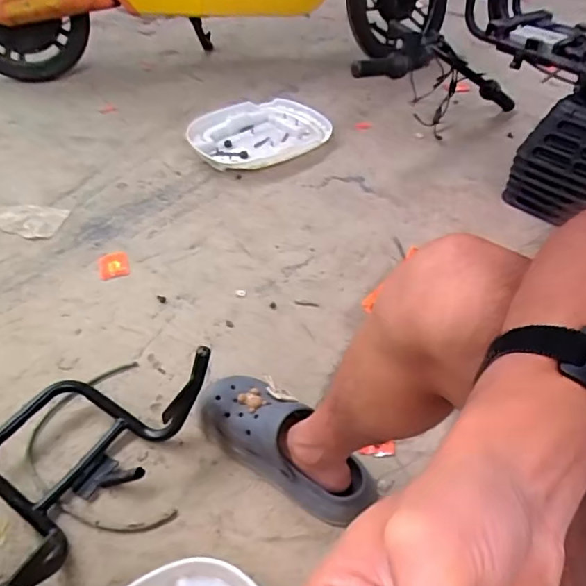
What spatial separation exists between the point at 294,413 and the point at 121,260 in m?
0.528

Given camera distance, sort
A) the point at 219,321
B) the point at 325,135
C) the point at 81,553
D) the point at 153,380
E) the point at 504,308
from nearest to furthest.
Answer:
the point at 504,308
the point at 81,553
the point at 153,380
the point at 219,321
the point at 325,135

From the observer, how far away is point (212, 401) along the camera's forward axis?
28.05 inches

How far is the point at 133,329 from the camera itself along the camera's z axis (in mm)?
873

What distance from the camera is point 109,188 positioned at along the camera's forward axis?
1.176 meters

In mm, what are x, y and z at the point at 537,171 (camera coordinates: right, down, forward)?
(522, -260, 1079)

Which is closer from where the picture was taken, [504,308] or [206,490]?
[504,308]

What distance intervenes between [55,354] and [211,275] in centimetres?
30.2

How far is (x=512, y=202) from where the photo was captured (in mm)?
1143

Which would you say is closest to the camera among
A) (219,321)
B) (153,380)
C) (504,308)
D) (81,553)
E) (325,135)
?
(504,308)

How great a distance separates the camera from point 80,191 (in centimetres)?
116.1

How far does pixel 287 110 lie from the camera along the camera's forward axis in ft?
4.612

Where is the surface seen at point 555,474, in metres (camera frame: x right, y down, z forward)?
(0.102, 0.071, 0.197)

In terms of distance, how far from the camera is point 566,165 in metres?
1.024

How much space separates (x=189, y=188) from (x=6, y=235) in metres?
0.394

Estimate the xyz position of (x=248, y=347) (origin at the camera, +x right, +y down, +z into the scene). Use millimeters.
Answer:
(-74, 91, 844)

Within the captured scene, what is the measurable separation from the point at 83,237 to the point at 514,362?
98.8 centimetres

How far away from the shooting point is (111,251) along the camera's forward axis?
1.010 meters

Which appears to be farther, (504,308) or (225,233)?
(225,233)

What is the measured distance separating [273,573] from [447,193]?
2.845ft

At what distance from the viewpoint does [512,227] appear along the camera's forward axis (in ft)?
3.538

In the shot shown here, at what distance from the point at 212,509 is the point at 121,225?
2.150 ft
